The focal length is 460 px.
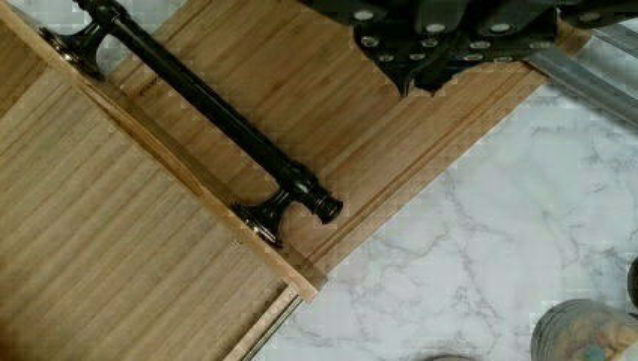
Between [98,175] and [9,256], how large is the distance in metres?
0.122

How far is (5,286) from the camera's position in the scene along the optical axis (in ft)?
1.533

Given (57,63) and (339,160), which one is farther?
(339,160)

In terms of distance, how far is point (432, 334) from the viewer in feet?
1.473

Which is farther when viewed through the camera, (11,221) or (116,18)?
(11,221)

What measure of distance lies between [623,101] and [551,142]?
7.5 centimetres

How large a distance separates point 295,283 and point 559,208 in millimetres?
270

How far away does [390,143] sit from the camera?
45.0 centimetres

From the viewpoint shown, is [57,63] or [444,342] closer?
[57,63]

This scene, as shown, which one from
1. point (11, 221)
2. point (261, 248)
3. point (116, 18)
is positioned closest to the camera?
point (261, 248)

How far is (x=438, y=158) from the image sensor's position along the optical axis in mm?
446

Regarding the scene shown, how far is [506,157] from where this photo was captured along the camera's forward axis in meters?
0.456

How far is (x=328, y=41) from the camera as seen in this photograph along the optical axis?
1.524 feet

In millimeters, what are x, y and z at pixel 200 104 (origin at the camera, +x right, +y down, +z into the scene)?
(-108, -62, 403)

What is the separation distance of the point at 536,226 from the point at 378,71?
0.214 metres

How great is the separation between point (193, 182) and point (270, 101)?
5.20 inches

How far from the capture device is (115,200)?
0.468 meters

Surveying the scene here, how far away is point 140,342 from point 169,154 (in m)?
0.200

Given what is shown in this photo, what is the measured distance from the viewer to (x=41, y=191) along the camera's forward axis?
476 millimetres

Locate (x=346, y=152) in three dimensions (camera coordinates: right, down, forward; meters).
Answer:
(0.020, -0.022, 0.453)

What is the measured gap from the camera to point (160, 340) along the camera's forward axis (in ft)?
1.478

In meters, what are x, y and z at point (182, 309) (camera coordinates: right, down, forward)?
(-0.139, 0.130, 0.452)

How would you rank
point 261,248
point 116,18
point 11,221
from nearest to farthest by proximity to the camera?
point 261,248
point 116,18
point 11,221
